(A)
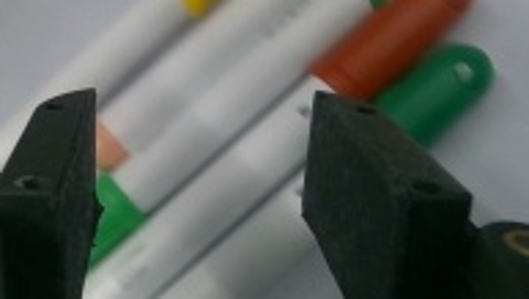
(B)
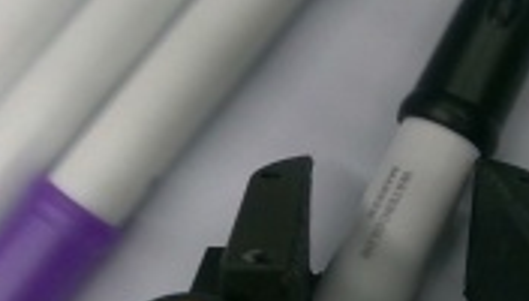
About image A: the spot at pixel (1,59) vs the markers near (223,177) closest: The markers near (223,177)
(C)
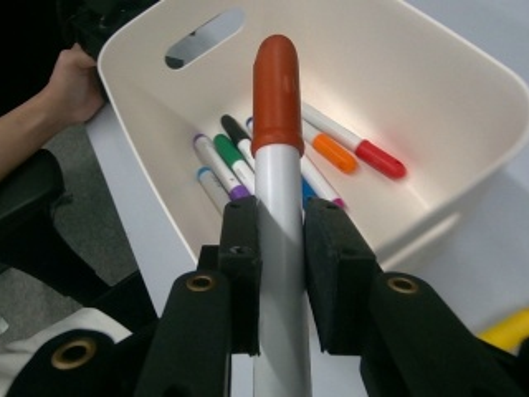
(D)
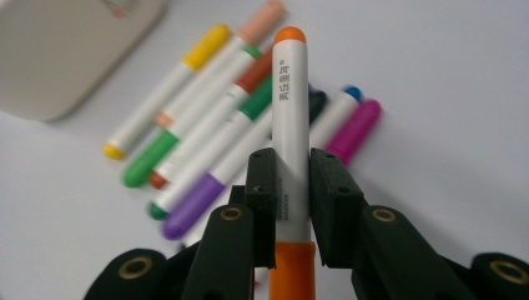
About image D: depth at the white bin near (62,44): 0.20 meters
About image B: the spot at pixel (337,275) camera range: 0.10 meters
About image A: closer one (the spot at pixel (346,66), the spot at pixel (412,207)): The spot at pixel (412,207)
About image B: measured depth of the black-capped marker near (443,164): 0.10 meters
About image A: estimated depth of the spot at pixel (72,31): 0.18 meters
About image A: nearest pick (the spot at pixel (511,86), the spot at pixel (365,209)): The spot at pixel (365,209)
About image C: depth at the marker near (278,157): 0.10 meters
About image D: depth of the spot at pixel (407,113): 0.17 meters
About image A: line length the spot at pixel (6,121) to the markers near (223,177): 0.07 meters
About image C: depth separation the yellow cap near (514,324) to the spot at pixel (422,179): 0.06 meters
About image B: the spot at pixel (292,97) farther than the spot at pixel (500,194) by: 0.04 meters
